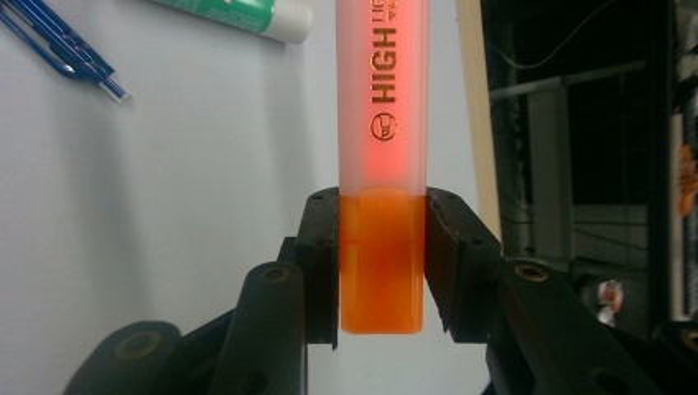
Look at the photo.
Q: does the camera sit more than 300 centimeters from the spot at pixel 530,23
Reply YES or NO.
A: NO
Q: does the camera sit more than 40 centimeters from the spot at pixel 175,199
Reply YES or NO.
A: NO
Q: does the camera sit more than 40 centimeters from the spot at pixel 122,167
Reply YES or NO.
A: NO
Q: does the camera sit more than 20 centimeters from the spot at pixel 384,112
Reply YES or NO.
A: NO
